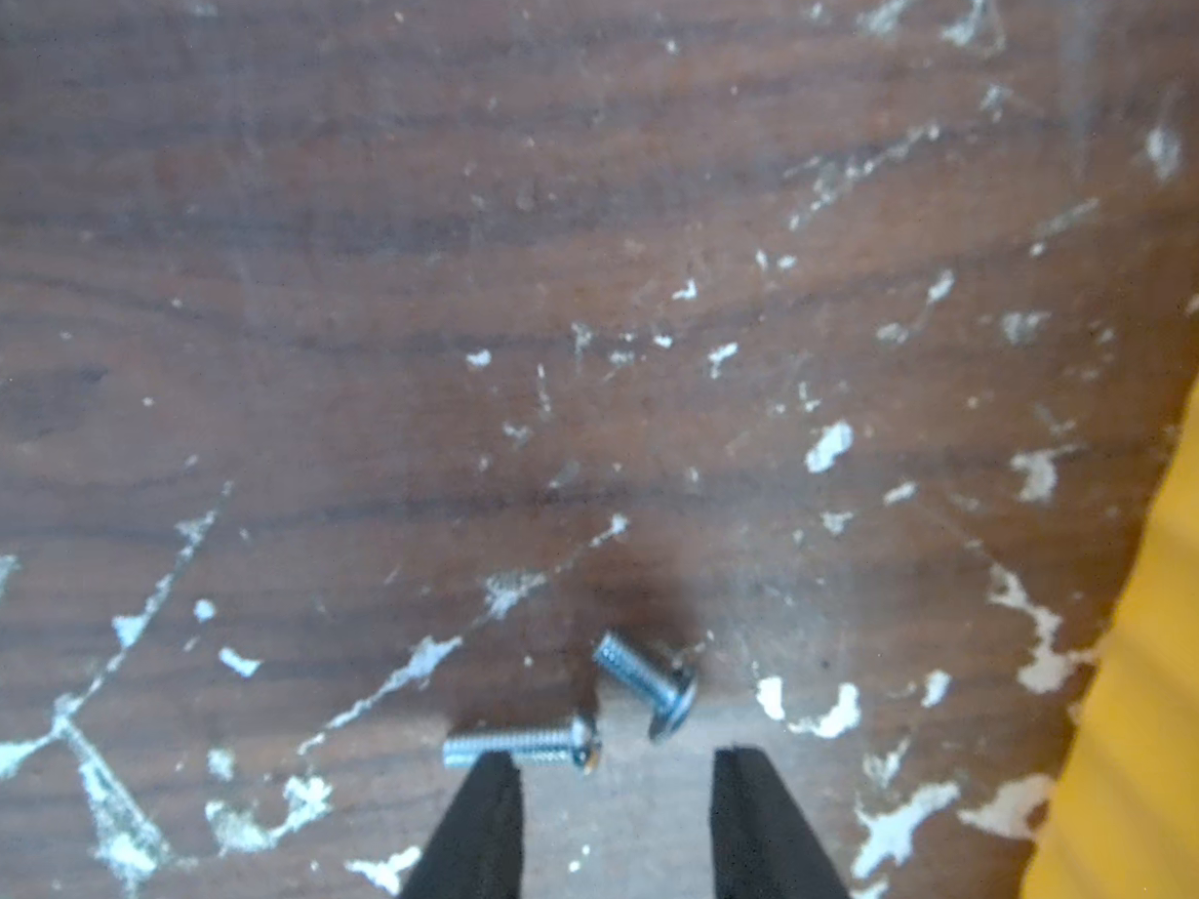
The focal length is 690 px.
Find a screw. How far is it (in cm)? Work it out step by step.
Position in the image: (665, 687)
Opposite edges: (627, 641), (682, 720)
Size in pixels = sqrt((682 - 627)**2 + (720 - 641)**2) = 96 px
Real size ~ 1.4 cm
Depth = focal length * real size / size in pixels = 690 * 1.4 / 96 = 10.1 cm
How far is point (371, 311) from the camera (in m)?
0.093
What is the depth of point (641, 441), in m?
0.098
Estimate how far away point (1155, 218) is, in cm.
9.3
